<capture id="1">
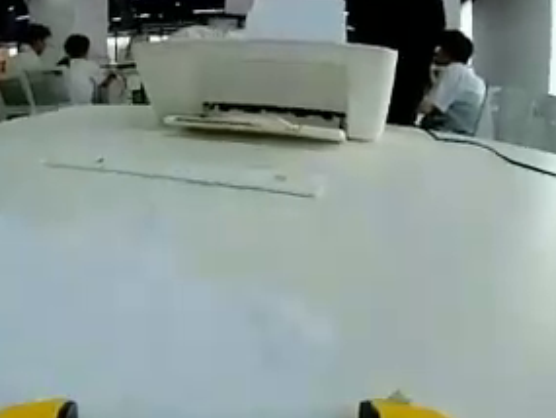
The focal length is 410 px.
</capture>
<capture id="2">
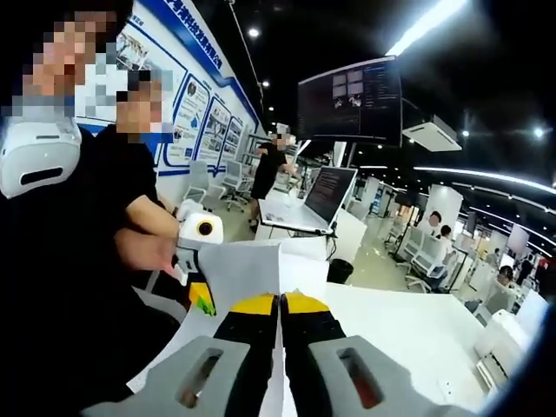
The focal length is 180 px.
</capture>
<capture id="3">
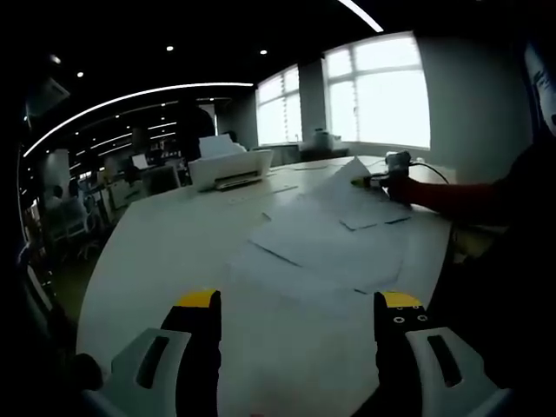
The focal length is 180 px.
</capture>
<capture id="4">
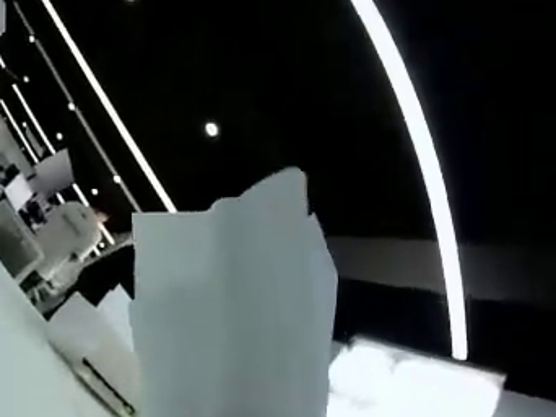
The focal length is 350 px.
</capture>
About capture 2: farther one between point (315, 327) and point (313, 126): point (313, 126)
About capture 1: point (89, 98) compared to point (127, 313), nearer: point (127, 313)
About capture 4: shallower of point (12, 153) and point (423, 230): point (423, 230)
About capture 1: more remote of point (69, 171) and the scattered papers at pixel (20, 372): point (69, 171)
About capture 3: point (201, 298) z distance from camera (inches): 3.6
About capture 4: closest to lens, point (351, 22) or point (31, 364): point (31, 364)
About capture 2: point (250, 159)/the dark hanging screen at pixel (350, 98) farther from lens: point (250, 159)
